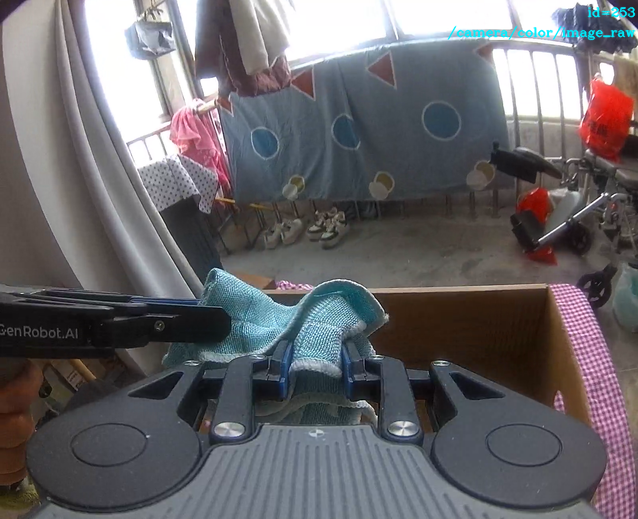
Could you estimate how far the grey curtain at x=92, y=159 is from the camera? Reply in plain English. 77 centimeters from the camera.
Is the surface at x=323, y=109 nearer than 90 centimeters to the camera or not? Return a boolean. false
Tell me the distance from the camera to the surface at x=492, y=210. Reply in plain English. I'd say 144 centimeters.
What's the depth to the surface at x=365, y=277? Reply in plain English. That's 131 centimeters.
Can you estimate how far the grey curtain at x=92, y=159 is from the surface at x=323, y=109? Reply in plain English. approx 116 centimeters
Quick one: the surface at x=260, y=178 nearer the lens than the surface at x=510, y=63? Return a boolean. false
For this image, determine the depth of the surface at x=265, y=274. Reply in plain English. It's about 156 centimeters away.
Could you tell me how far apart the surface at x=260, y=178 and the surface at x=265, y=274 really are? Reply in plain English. roughly 67 centimeters
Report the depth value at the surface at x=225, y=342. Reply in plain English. 15 centimeters.
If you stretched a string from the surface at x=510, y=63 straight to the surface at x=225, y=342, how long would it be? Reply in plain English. ~164 centimeters
